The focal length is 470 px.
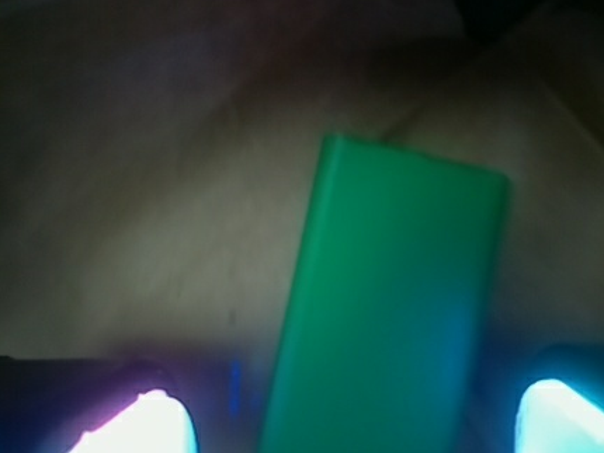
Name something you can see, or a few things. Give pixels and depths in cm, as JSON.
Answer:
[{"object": "green block", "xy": [381, 347], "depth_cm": 7.6}]

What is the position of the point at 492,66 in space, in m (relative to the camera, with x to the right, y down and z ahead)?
(0.038, -0.032, 0.090)

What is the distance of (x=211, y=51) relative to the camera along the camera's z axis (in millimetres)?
96

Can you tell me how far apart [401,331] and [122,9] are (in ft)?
0.28

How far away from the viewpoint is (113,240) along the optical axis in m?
0.09

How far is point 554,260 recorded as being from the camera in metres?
0.09

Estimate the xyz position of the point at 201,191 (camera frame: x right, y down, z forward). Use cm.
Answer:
(-2.0, -0.7, 9.4)

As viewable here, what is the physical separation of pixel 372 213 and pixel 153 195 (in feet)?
0.15

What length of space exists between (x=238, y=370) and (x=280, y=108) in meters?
0.05

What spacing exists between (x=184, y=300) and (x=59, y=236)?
1.13 inches

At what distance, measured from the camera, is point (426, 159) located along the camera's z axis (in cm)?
7.6

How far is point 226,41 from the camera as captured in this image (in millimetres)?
96

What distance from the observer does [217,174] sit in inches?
3.71

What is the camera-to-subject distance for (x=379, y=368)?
76 mm

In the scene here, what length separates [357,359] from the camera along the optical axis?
0.08 metres
